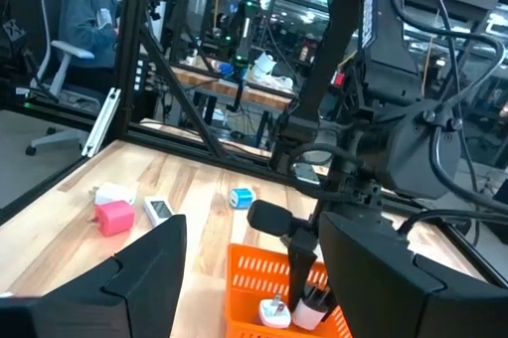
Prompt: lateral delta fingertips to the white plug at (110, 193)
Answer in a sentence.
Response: Measured sideways from the fingers, the position of the white plug at (110, 193) is 18.0cm left.

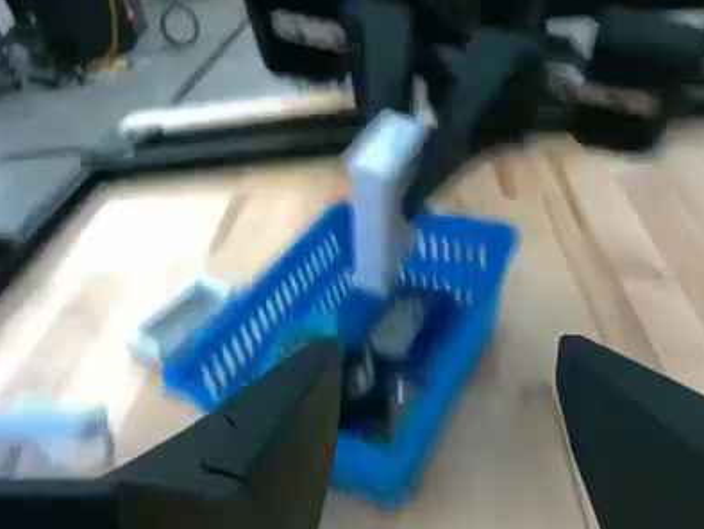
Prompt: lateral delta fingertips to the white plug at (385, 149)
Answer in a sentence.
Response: Measured sideways from the fingers, the position of the white plug at (385, 149) is 1.6cm left.

